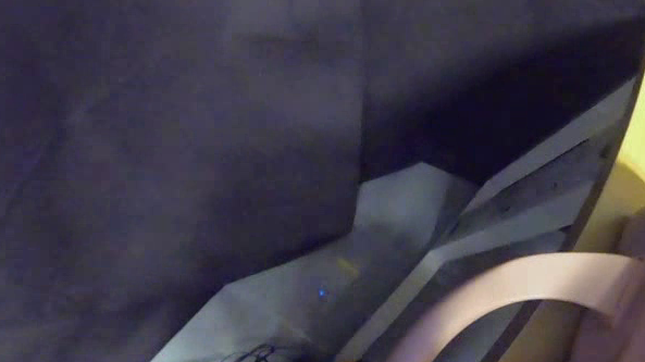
- Determine whether the surface at (522, 55) is located at a distance greater than 33 cm from the camera.
- Yes
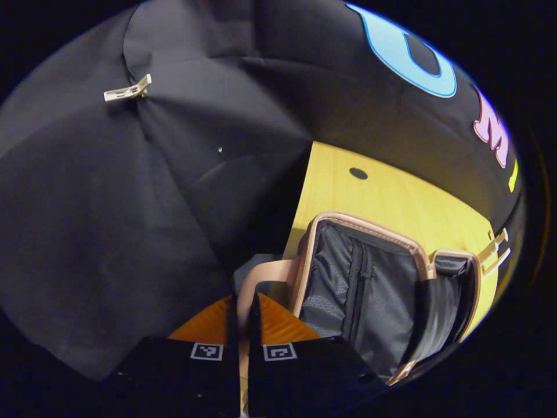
- Determine whether the surface at (387, 105) is located at a distance greater than 80 cm from the camera.
- No
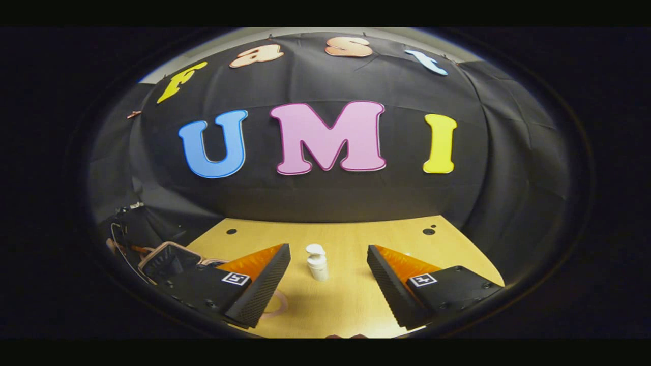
- Determine whether the surface at (375, 212) is located at a distance greater than 110 cm from the camera.
- No
